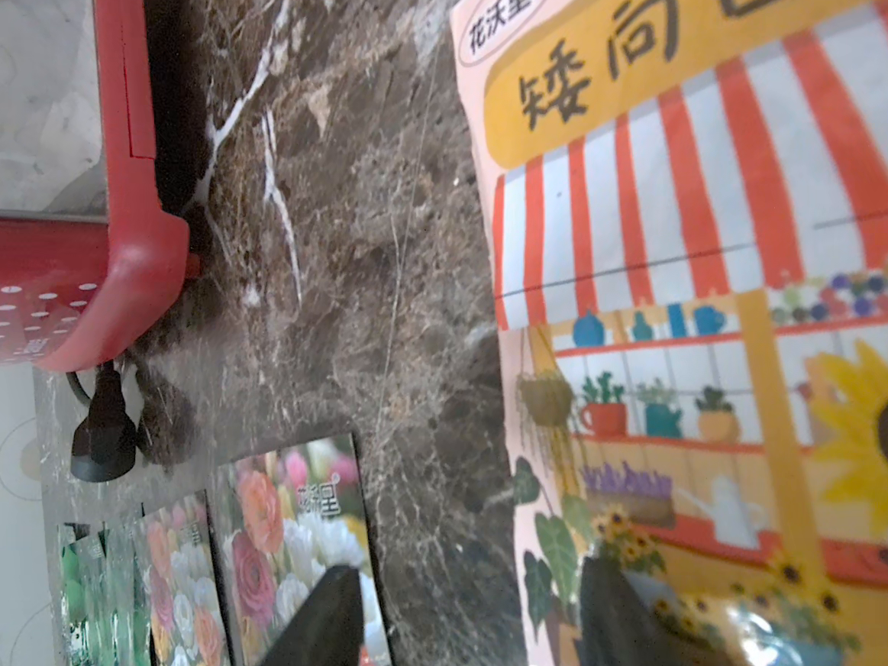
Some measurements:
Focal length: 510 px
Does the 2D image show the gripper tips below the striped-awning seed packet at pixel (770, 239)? Yes.
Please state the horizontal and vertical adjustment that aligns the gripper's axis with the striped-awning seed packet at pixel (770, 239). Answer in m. Right 0.043 m; up 0.062 m.
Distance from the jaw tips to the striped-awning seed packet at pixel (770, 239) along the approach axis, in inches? 0.3 in.
